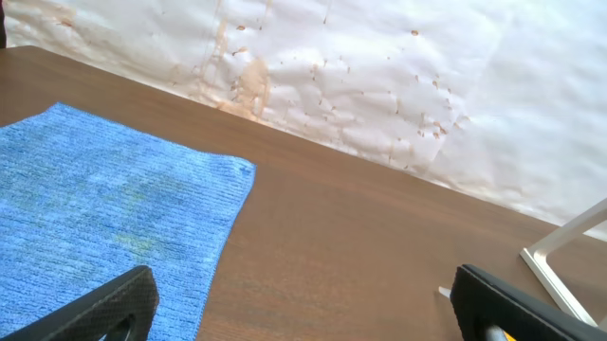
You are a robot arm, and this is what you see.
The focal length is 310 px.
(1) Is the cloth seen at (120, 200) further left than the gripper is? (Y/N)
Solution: Y
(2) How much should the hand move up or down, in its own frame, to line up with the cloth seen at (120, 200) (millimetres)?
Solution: 97 millimetres down
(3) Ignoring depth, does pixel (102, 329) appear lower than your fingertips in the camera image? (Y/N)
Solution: Y
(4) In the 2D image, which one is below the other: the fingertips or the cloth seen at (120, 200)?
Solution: The fingertips
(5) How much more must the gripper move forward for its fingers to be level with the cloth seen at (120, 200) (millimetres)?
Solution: Approx. 192 millimetres
